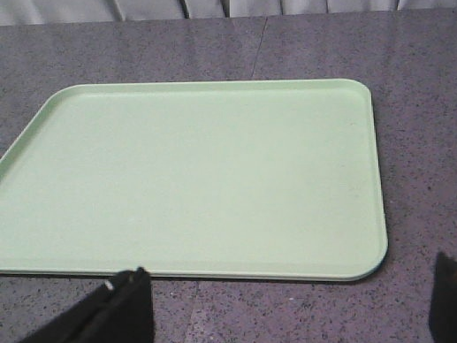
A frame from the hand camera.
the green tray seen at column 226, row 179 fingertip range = 12 inches
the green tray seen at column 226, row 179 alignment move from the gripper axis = left 2 inches / down 3 inches
